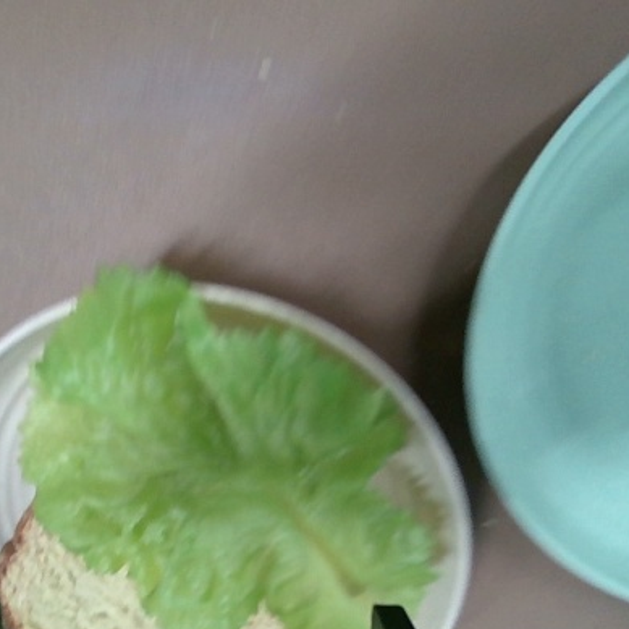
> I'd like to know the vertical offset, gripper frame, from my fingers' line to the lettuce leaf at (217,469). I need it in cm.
Looks like 3.1 cm up.
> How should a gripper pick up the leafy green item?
Pinch it lightly near its thick central rib so that it doesn't tear or get crushed.
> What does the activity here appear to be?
Making a sandwich
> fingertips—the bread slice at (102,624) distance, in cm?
I estimate 9.1 cm.
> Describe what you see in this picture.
A green leaf of lettuce lies over bread on a white plate, with part of a teal plate to the right on a brownish-grey surface.
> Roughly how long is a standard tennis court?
A standard tennis court is about 24 metres long.
